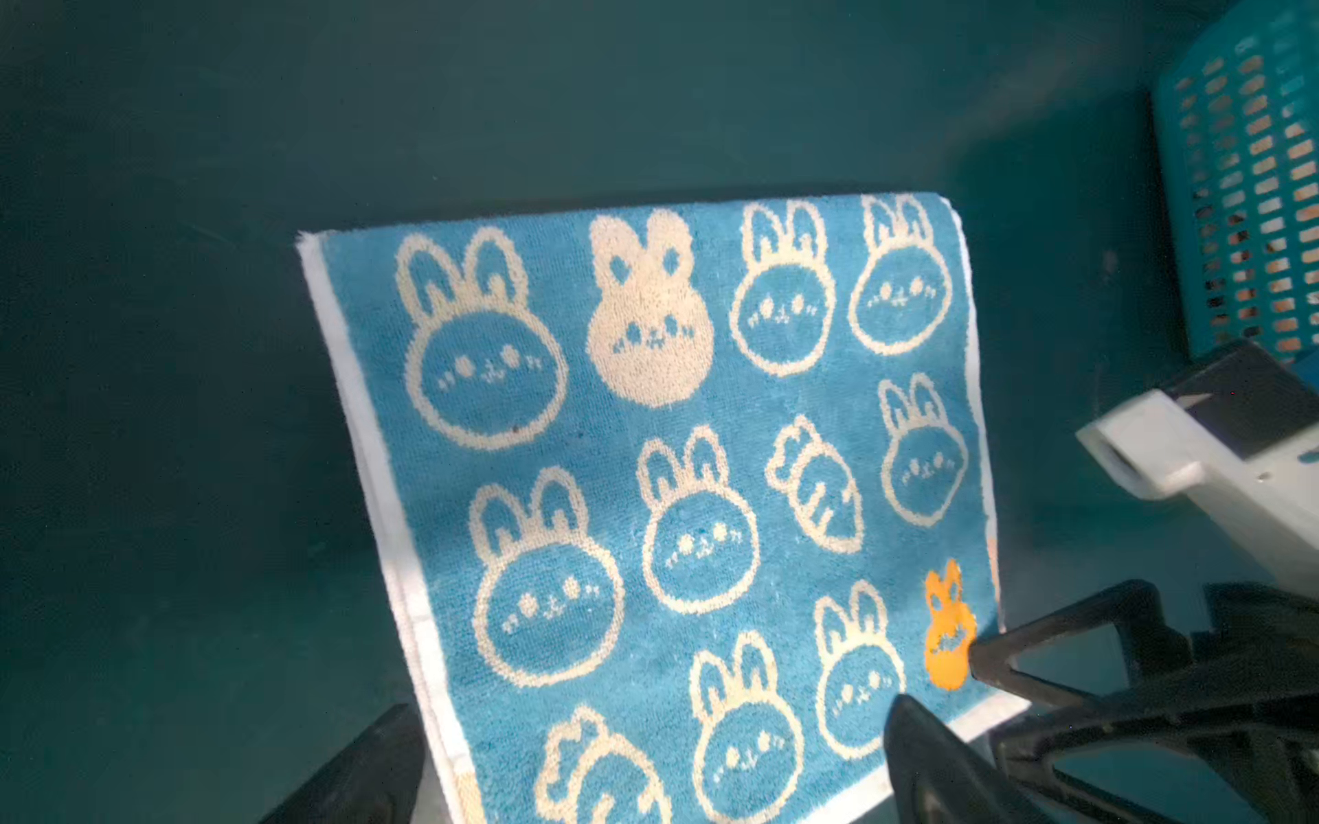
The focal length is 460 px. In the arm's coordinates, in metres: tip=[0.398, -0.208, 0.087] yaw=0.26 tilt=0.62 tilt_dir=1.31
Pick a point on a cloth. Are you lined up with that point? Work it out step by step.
Cloth: at (666, 419)
Spot straight below the gripper: (583, 602)
Error right in the picture ≈ 0.030 m
Error up in the picture ≈ 0.058 m
Picture right, in the arm's axes = (cos(yaw), sin(yaw)) = (cos(0.26), sin(0.26)) = (0.966, 0.257)
Picture up, in the arm's axes = (-sin(yaw), cos(yaw)) = (-0.257, 0.966)
Move = error right · picture right + error up · picture up = 0.030 · (0.966, 0.257) + 0.058 · (-0.257, 0.966) = (0.014, 0.064) m
New position = tip + move = (0.398, -0.208) + (0.014, 0.064) = (0.412, -0.144) m
Length of the move = √(0.014² + 0.064²) = 0.066 m
Lined up (within 0.02 m)? 0.066 ≥ 0.02, so no
